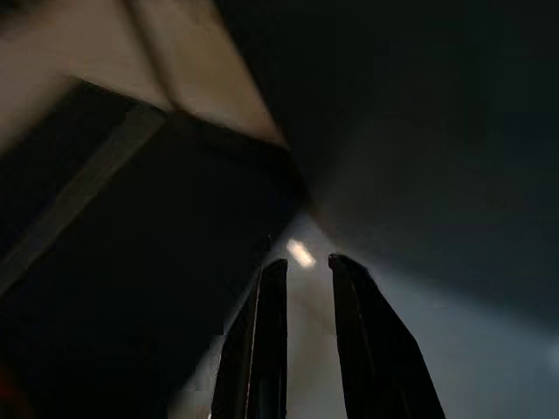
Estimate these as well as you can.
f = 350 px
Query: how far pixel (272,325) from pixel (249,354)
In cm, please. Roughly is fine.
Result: 1
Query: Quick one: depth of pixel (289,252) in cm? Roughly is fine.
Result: 92
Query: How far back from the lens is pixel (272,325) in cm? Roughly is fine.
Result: 8
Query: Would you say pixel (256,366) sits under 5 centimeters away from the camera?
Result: No
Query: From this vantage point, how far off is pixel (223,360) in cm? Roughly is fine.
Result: 7
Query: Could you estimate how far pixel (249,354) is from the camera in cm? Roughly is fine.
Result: 7
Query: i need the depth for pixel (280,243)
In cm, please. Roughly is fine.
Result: 94
